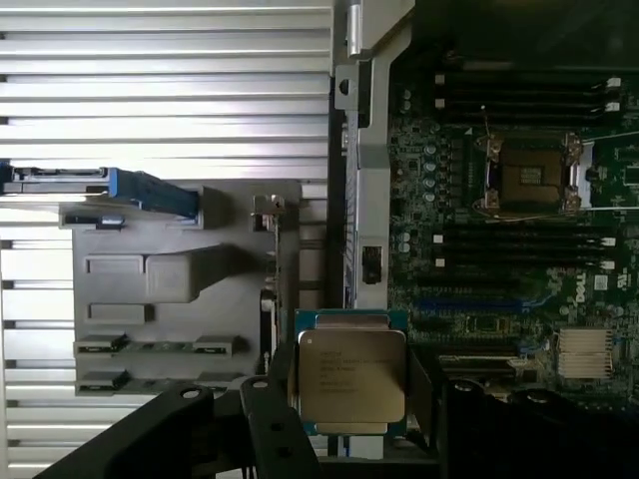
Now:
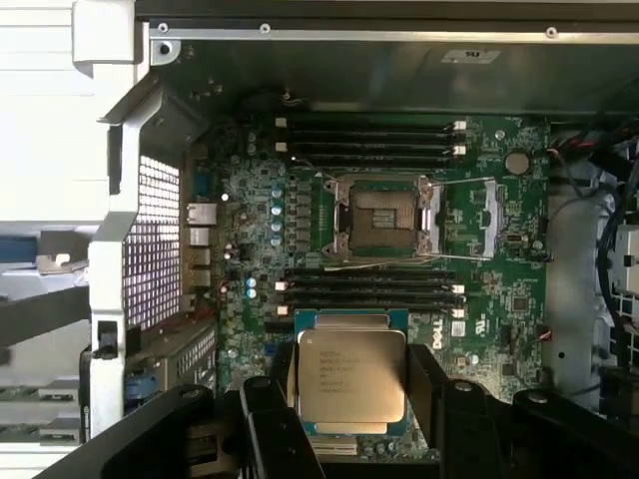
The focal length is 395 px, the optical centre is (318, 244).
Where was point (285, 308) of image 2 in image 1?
[442, 261]
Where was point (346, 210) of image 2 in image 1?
[496, 166]
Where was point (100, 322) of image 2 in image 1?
[365, 248]
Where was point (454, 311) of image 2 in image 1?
[604, 263]
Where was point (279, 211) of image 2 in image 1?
[433, 167]
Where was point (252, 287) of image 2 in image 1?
[405, 242]
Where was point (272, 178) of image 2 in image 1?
[423, 135]
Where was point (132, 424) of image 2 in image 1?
on the gripper
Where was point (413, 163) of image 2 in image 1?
[562, 121]
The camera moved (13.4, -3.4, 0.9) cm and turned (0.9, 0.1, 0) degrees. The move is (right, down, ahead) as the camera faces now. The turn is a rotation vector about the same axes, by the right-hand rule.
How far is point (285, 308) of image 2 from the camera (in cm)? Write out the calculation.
Same point in image 1: (442, 261)
Lens distortion: small
With the camera's turn undone = (442, 261) rotated by (-0.9, -0.1, 0) degrees = (441, 267)
Disparity in x = 441 - 285 = 156 px
Pixels from centre = 441 - 318 = 123 px
Depth = (focal length * move right - pixels from centre * move ahead) / disparity = (395 * 13.4 - 123 * 0.9) / 156 = (5293 - 110.7) / 156 = 5182.3 / 156 = 33.2 cm
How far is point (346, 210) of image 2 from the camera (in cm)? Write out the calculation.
Same point in image 1: (496, 166)
Lens distortion: small
With the camera's turn undone = (496, 166) rotated by (-0.9, -0.1, 0) degrees = (495, 172)
Disparity in x = 495 - 346 = 149 px
Pixels from centre = 495 - 318 = 177 px
Depth = (focal length * move right - pixels from centre * move ahead) / disparity = (395 * 13.4 - 177 * 0.9) / 149 = (5293 - 159.3) / 149 = 5133.7 / 149 = 34.5 cm
